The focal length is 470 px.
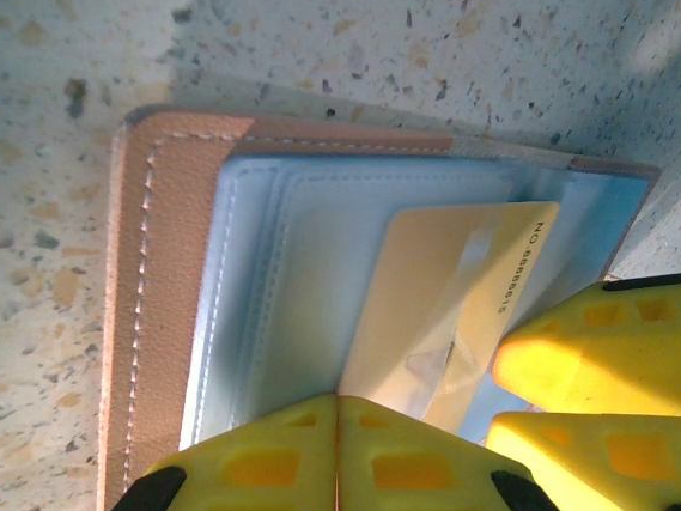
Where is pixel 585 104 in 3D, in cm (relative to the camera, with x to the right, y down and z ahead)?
(6.0, -3.7, 11.5)

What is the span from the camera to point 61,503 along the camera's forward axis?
0.077 meters

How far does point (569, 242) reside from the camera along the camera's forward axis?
124mm

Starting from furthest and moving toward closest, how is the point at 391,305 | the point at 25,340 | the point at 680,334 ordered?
the point at 680,334, the point at 391,305, the point at 25,340

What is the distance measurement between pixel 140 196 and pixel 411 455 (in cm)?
5.3

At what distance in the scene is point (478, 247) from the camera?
97mm

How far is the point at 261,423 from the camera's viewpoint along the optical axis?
0.077m

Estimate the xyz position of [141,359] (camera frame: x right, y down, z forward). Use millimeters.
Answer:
(-29, 15, 68)

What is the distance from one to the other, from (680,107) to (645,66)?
0.038 m

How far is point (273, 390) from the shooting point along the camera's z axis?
81 mm

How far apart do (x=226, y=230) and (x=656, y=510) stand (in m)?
0.083

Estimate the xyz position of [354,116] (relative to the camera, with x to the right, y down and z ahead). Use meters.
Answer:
(0.002, -0.022, 0.075)

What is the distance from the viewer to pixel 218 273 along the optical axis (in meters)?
0.065

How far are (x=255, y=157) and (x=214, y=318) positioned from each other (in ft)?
0.081

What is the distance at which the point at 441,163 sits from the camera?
8.0cm

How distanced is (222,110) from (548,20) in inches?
2.73

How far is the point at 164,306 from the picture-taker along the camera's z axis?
6.5cm

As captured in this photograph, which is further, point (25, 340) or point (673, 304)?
point (673, 304)

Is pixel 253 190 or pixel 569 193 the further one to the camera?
pixel 569 193

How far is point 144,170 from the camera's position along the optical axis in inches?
2.21

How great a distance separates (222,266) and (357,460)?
3.3cm

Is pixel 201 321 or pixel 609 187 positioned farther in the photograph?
pixel 609 187

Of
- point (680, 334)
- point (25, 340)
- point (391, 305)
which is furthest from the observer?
point (680, 334)
